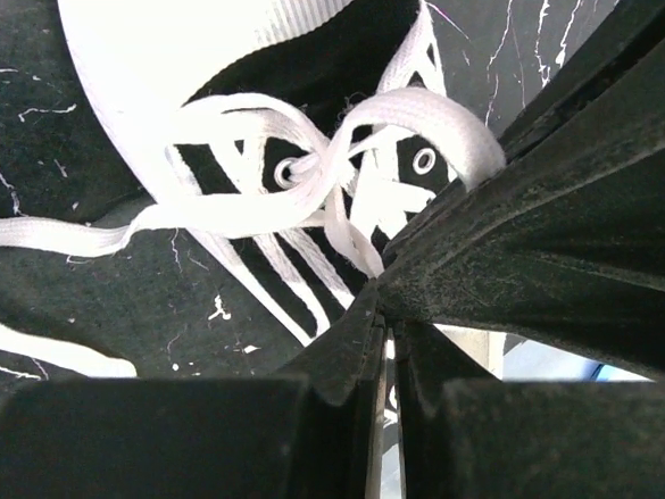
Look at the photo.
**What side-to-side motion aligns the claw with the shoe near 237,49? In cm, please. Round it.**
3 cm to the left

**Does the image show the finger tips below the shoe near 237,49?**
yes

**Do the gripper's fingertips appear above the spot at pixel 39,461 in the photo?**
yes

